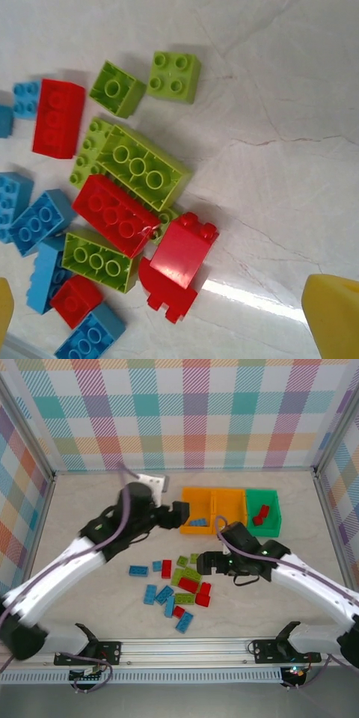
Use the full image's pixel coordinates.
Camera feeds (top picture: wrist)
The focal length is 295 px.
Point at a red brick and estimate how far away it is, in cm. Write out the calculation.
Position in the image: (115, 216)
Opposite edges: (99, 233), (128, 195)
Size in pixels = √((128 - 99)² + (233 - 195)²) = 48 px
Physical size ≈ 3.6 cm
Depth = focal length × physical size / size in pixels = 295 × 3.6 / 48 = 22.1 cm
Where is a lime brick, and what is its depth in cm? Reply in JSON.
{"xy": [142, 166], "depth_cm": 21.7}
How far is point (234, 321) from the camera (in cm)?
22.1
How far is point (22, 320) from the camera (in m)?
0.306
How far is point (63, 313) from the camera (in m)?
0.255
